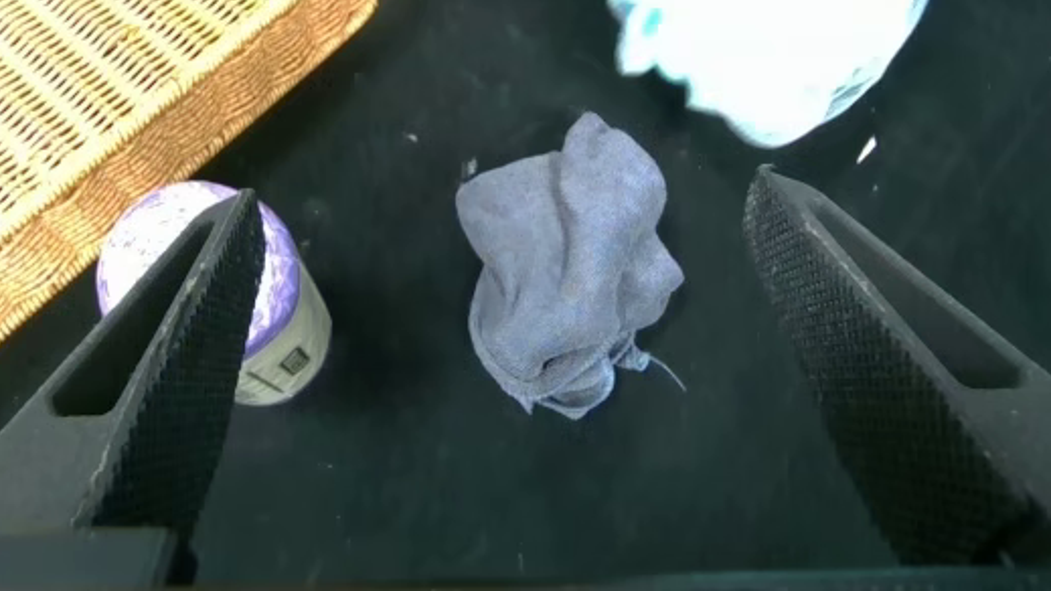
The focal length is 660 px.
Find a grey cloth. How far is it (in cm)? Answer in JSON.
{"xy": [559, 213], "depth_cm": 28.6}
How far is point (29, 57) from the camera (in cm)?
33.7
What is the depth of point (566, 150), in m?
0.30
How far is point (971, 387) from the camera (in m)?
0.08
